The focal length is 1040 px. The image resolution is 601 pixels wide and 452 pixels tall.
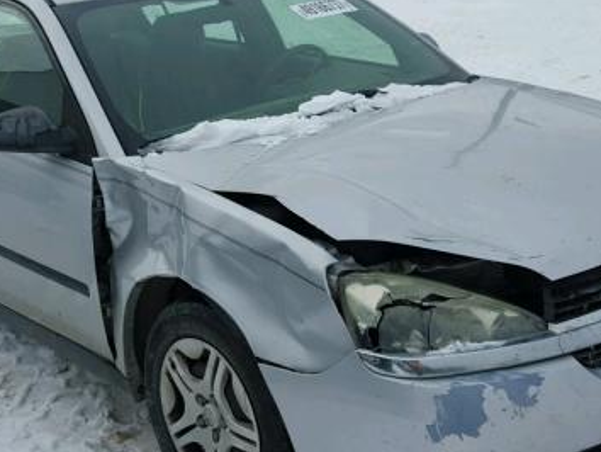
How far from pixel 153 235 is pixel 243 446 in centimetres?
65

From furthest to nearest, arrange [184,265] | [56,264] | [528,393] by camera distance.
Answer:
1. [56,264]
2. [184,265]
3. [528,393]

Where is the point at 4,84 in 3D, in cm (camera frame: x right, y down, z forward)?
(-109, -52, 380)

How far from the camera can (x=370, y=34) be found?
4.17 m

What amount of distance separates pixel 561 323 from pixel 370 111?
1237 millimetres

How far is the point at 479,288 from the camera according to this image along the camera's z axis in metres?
2.58

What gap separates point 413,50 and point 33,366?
6.51 feet

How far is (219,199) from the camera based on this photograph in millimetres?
2841

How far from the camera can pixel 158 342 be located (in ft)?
9.96

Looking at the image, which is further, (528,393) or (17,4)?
(17,4)

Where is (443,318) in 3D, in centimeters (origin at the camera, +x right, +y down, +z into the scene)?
(34, 22, 249)

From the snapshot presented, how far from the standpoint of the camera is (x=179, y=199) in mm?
2917

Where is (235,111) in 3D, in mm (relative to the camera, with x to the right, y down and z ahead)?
(-220, -386, 3490)

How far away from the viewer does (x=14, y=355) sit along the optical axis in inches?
170

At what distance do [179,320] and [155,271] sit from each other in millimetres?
161

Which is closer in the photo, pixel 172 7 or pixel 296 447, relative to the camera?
pixel 296 447

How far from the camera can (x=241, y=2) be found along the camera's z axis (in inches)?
157

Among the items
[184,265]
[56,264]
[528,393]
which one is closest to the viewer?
[528,393]

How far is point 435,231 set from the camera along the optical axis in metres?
2.57

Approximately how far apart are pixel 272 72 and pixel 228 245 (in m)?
1.16

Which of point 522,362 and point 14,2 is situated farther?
point 14,2

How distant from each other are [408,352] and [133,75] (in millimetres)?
1531

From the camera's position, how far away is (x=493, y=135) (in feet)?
10.3
